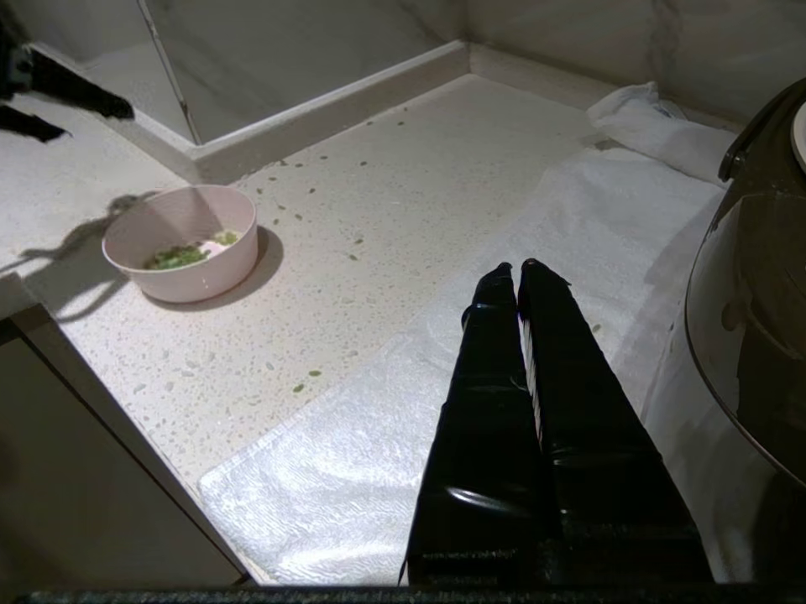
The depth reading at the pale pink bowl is 49.5 cm.
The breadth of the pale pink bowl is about 11.9 cm.
